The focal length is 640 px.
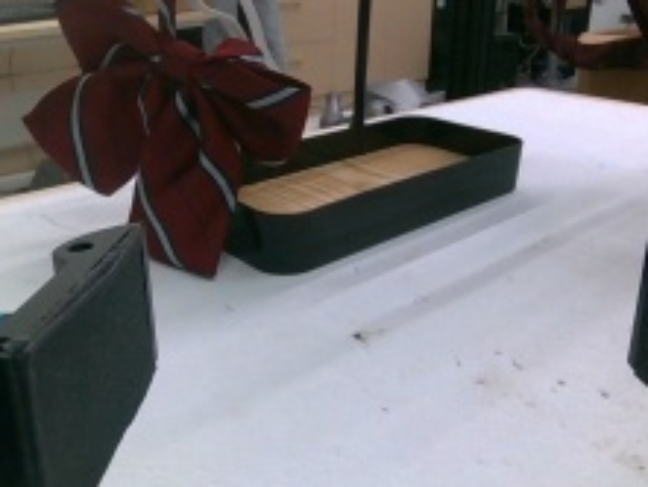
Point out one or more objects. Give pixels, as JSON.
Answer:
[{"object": "striped bow tie", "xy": [156, 121]}]

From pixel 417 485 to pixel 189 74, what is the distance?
0.654ft

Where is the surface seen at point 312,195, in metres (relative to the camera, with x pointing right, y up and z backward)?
(-0.007, 0.028, -0.368)

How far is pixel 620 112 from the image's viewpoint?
1.946 ft

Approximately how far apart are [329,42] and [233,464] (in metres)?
3.141

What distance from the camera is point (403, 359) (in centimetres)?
23.4

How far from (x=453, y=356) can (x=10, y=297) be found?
0.190 meters

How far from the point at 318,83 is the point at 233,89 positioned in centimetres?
297.4

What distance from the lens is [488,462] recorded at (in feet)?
0.614

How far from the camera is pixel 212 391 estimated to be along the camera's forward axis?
21.9 centimetres

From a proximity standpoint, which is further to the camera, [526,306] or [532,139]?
[532,139]

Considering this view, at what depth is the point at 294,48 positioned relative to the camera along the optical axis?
302.0 centimetres

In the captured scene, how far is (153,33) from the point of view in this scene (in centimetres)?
28.6

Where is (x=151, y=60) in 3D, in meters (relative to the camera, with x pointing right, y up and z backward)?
(-0.080, 0.085, -0.294)

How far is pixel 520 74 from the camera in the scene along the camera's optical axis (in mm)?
3374

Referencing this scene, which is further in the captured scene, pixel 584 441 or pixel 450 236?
pixel 450 236

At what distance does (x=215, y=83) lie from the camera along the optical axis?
28.3cm

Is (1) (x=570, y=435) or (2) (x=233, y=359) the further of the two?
(2) (x=233, y=359)
